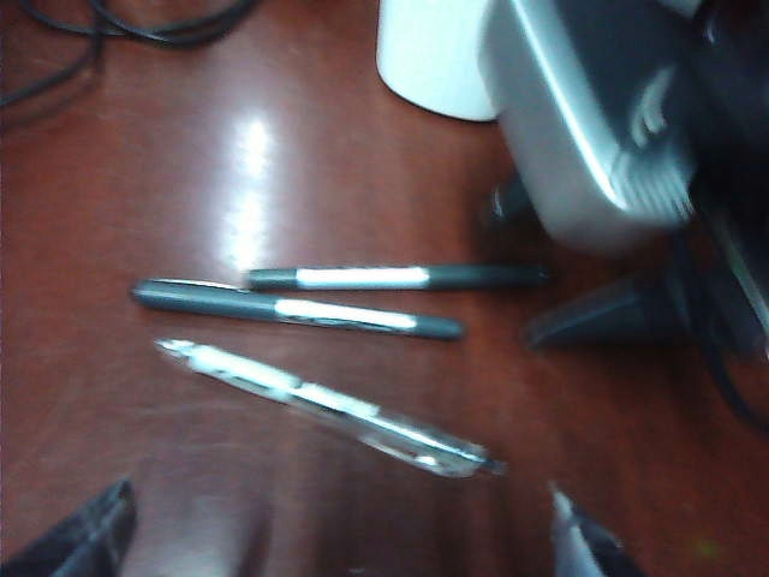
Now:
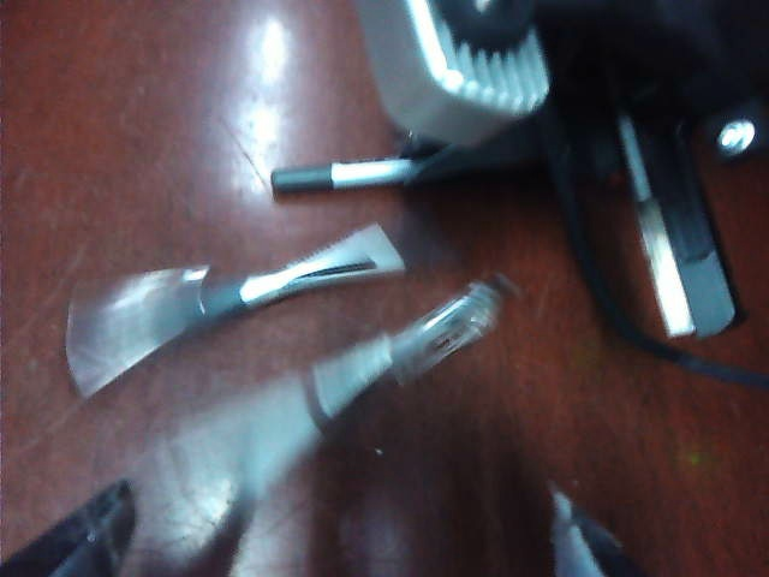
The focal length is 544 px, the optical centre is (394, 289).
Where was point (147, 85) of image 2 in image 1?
[140, 225]
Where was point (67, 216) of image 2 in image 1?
[63, 351]
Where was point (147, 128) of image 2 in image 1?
[139, 264]
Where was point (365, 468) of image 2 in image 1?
out of view
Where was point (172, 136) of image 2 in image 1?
[162, 271]
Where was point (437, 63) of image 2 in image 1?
moved
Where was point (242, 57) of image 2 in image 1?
[227, 196]
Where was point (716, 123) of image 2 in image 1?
moved
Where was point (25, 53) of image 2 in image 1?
[29, 199]
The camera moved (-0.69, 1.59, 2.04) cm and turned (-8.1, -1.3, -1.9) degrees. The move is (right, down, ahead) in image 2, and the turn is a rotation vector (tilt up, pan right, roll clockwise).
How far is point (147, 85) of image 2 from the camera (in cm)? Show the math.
Match in image 1: (140, 225)
Lens distortion: small
With the camera's turn undone = (140, 225) rotated by (8.1, 1.3, 1.9) degrees = (152, 138)
Parallax in y = 138 - 85 = 53 px
Pixels from centre = 138 - 289 = -151 px
Depth = (focal length × move down - pixels from centre × move ahead) / parallax = (544 × 1.59 - (-151) × 2.04) / 53 = (864.96 - (-308.04)) / 53 = 1173 / 53 = 22.1 cm
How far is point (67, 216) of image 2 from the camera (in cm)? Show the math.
Match in image 1: (63, 351)
Lens distortion: small
With the camera's turn undone = (63, 351) rotated by (8.1, 1.3, 1.9) degrees = (81, 263)
Parallax in y = 263 - 216 = 47 px
Pixels from centre = 263 - 289 = -26 px
Depth = (focal length × move down - pixels from centre × move ahead) / parallax = (544 × 1.59 - (-26) × 2.04) / 47 = (864.96 - (-53.04)) / 47 = 918 / 47 = 19.5 cm
